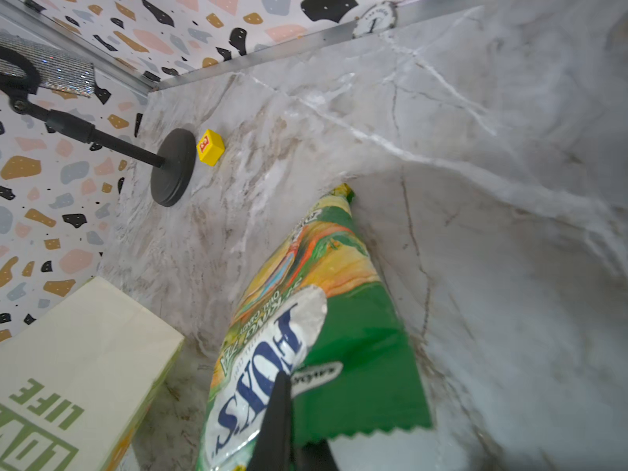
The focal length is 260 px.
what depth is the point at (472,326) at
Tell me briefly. It's 14.4 cm away.
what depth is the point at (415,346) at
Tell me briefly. It's 15.7 cm away.
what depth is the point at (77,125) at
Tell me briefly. It's 28.6 cm away.
